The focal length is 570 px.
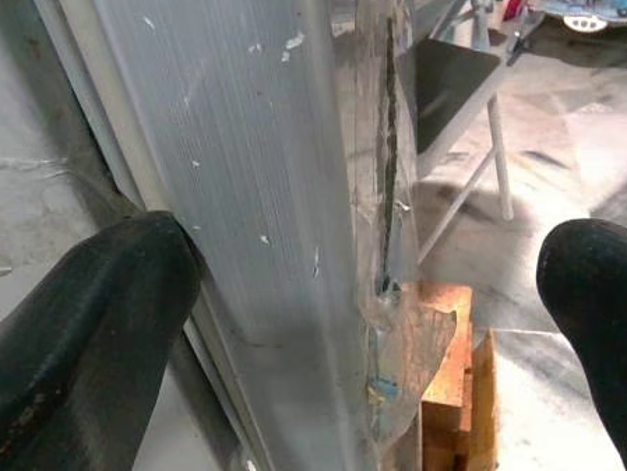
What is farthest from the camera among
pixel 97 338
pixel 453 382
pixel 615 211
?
pixel 615 211

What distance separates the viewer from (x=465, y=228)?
112.4 cm

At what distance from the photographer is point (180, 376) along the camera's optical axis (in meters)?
0.131

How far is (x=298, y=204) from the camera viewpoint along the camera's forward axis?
90 mm

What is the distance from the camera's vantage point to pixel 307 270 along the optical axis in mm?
102

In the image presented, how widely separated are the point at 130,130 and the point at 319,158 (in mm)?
28

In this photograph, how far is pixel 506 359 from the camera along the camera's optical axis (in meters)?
0.950

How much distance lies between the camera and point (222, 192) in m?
0.089

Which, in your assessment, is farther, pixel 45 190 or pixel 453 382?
pixel 453 382

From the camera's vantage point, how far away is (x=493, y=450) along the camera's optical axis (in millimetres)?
818

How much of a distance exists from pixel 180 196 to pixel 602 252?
0.066 m

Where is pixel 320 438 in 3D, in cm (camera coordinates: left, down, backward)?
(-0.2, 5.2, -14.9)

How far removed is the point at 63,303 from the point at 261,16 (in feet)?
0.140

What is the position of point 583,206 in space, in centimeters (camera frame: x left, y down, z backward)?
(-55.2, -6.0, -113.8)

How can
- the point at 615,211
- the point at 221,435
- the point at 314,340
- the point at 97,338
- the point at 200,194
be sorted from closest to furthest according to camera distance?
the point at 97,338
the point at 200,194
the point at 314,340
the point at 221,435
the point at 615,211

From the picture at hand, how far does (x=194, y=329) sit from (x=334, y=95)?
5.8cm

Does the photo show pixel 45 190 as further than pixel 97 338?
Yes

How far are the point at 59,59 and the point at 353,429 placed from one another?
0.111 metres

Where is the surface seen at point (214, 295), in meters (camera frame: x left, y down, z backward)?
(0.018, 0.011, -0.105)

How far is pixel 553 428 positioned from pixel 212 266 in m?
0.917

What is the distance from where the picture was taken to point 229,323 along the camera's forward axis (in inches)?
4.39

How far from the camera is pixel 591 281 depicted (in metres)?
0.086

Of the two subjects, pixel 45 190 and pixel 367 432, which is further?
pixel 367 432
